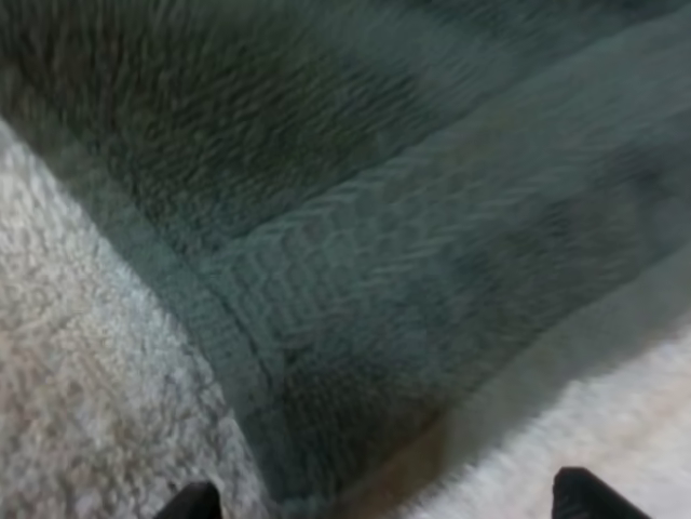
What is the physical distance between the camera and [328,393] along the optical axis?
14.6 cm

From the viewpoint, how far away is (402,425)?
15.5cm

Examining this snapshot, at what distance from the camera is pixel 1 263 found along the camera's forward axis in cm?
12.0

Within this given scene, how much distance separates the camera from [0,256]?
12.0 centimetres
